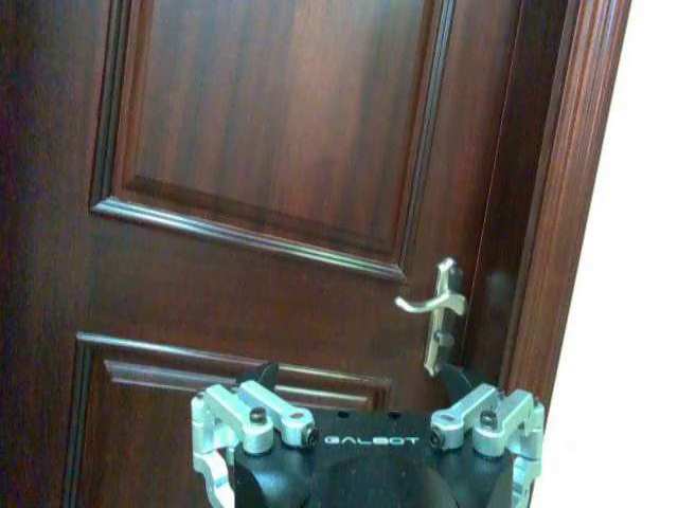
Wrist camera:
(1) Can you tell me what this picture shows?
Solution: A black and silver robot gripper labelled GALBOT is in front of a dark reddish-brown panelled wooden door with a metal lever handle, next to a white wall.
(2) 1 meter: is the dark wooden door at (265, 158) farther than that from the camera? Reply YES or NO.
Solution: NO
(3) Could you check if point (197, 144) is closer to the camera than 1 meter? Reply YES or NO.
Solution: YES
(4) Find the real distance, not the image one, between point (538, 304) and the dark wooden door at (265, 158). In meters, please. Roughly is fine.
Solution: 0.41
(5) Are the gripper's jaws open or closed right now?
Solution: Open, fingers spread apart
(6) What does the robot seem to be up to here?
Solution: Probably reaching to open a door
